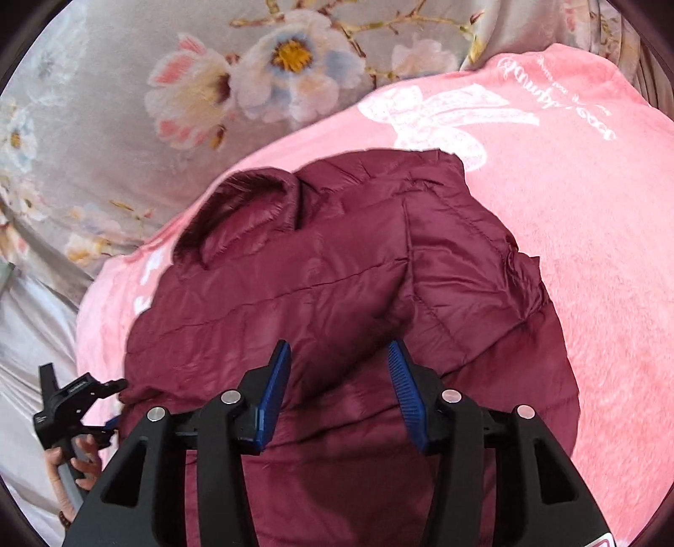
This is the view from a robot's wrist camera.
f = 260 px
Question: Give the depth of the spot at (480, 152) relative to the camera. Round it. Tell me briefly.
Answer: The spot at (480, 152) is at a depth of 8 inches.

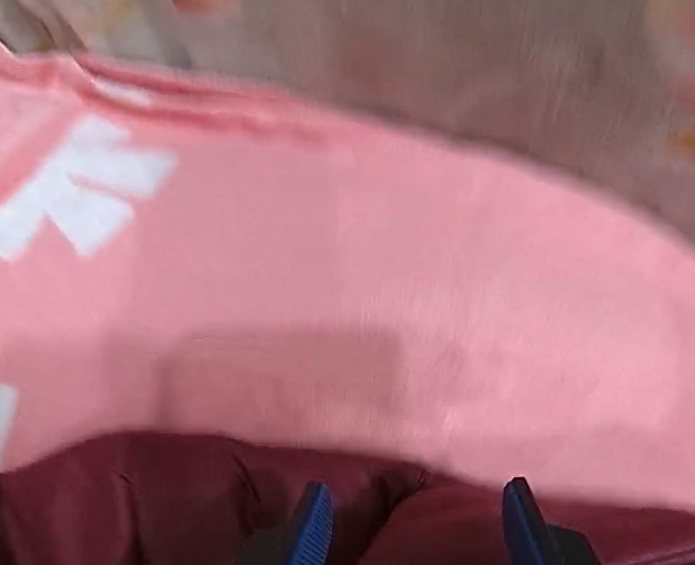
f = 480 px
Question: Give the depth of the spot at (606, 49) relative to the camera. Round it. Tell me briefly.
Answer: The spot at (606, 49) is at a depth of 6 inches.

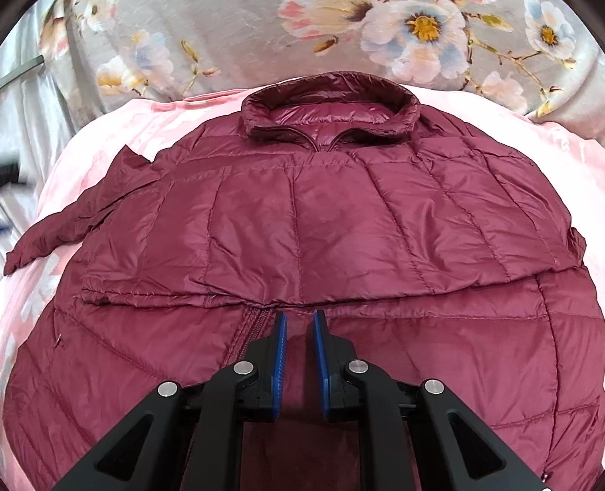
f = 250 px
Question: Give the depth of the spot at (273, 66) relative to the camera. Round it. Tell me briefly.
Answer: The spot at (273, 66) is at a depth of 16 inches.

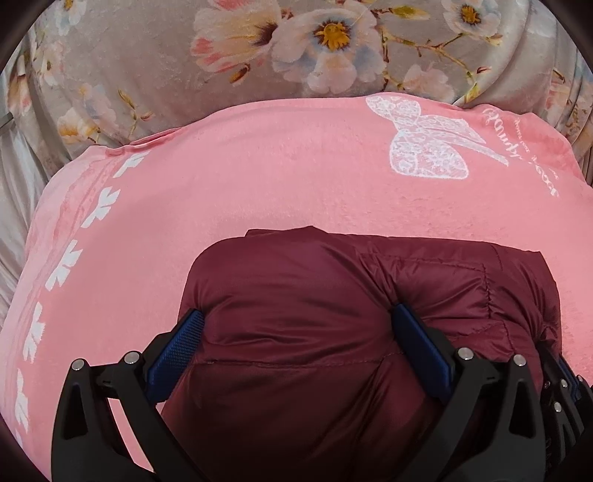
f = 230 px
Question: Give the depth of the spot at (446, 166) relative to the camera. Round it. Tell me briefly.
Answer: The spot at (446, 166) is at a depth of 9 inches.

